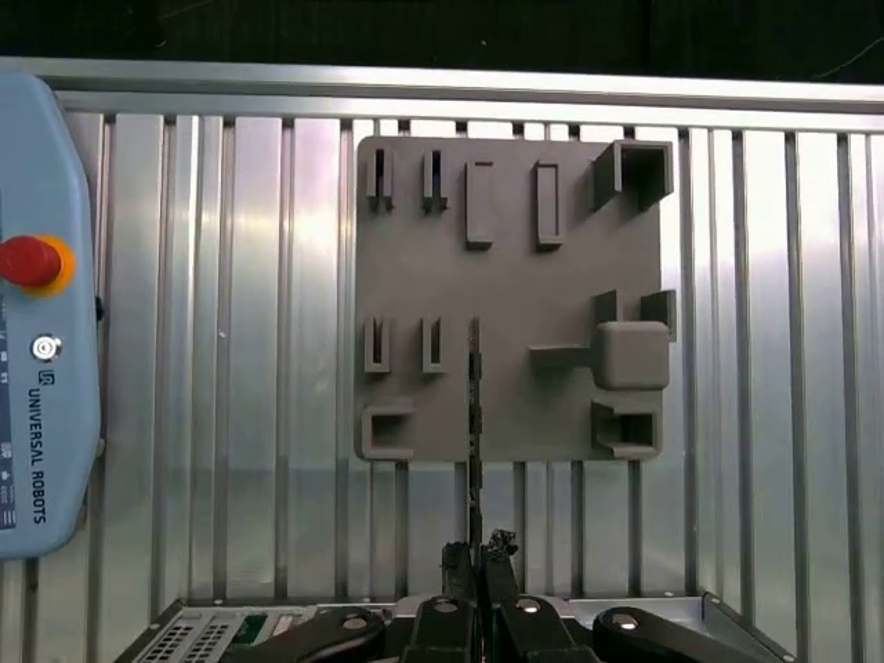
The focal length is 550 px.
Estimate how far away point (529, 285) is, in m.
0.368
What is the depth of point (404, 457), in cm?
32.2
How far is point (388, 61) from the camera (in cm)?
120.2
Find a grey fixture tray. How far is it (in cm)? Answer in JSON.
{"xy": [532, 238], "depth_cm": 37.0}
